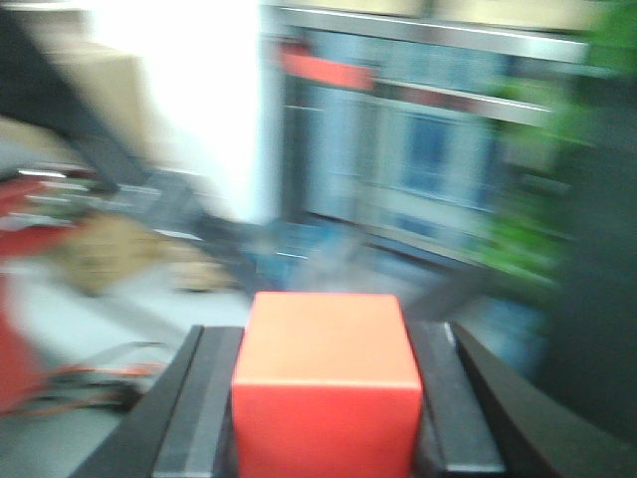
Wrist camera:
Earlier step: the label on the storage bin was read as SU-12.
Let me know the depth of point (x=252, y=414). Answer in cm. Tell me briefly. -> The depth is 8.6 centimeters.
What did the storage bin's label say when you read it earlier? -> The storage bin's label said SU-12.
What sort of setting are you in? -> A cluttered indoor workspace
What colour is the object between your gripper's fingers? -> Orange-red
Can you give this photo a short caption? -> A gripper holds a block up close in front of a blurred, cluttered background.
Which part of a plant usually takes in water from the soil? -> The roots
